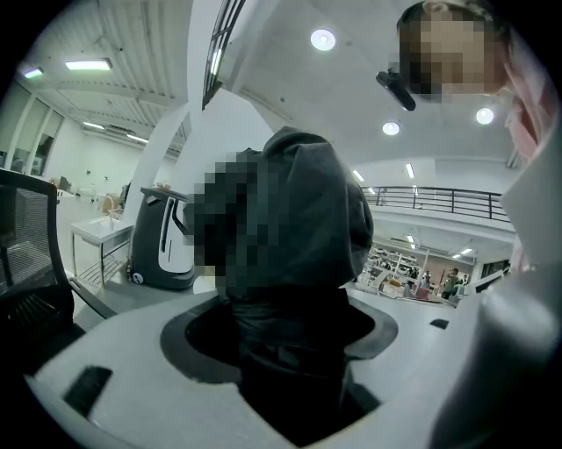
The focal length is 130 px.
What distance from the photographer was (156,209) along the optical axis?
102.0 cm

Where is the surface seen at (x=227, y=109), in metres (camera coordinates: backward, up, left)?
(-2.266, 2.530, 1.153)

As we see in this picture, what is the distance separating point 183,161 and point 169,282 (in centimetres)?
220.1

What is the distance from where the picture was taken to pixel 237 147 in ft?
8.371

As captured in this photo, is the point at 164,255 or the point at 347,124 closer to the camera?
the point at 164,255

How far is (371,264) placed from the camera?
423.7 cm

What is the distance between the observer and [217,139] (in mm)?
2323

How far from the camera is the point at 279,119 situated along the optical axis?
537.1 centimetres

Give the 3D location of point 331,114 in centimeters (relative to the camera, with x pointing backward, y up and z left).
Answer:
(-425.5, 442.1, -205.8)

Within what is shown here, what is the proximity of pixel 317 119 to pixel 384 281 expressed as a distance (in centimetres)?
632.9

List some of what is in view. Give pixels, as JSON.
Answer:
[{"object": "black folded umbrella", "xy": [302, 219]}]

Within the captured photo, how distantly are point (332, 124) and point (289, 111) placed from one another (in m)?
1.966

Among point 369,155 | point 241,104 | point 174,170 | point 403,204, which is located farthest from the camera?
point 369,155

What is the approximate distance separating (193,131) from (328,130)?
5.552 meters

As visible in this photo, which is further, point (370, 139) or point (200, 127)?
point (370, 139)

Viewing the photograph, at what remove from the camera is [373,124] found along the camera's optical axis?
376.9 centimetres

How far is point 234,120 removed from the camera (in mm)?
2399

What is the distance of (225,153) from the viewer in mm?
2454
